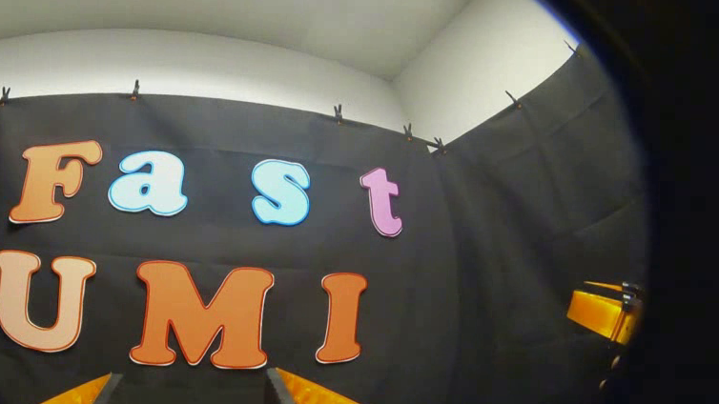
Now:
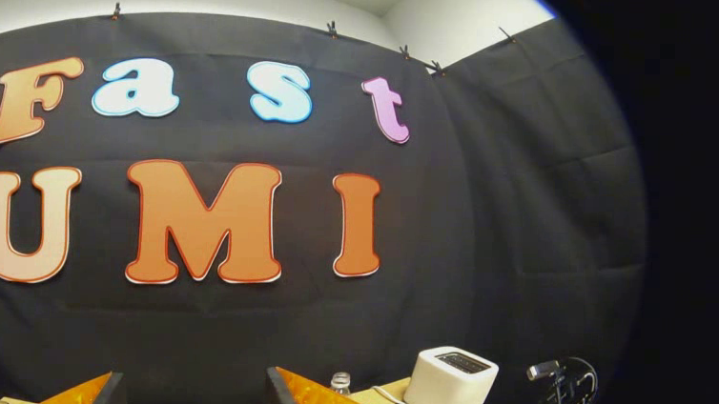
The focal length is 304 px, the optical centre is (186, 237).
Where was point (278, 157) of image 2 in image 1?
[273, 260]
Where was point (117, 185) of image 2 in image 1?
[127, 279]
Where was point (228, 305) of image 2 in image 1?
[218, 385]
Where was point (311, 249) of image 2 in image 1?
[296, 340]
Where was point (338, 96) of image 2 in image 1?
[336, 193]
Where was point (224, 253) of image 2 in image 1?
[217, 345]
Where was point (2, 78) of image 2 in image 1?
[26, 152]
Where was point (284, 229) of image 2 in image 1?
[272, 323]
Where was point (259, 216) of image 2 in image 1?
[251, 315]
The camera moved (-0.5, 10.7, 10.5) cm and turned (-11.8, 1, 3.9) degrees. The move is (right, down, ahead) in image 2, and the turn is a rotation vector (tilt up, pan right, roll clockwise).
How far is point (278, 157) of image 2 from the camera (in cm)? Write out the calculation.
Same point in image 1: (273, 260)
Lens distortion: too large to triangulate
Depth by eye: about 70.4 cm
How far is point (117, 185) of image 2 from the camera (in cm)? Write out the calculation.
Same point in image 1: (127, 279)
Lens distortion: too large to triangulate
Depth by eye: about 68.0 cm
